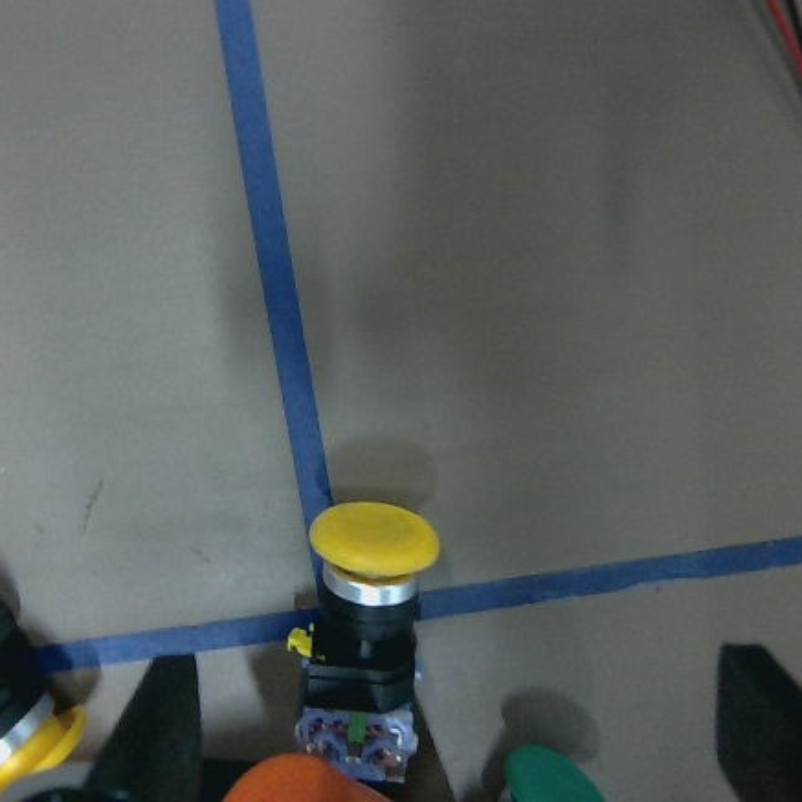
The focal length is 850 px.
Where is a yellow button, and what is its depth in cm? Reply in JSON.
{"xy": [377, 540], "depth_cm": 24.7}
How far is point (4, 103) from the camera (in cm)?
23.9
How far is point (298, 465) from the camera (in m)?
0.266
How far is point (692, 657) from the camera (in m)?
0.287
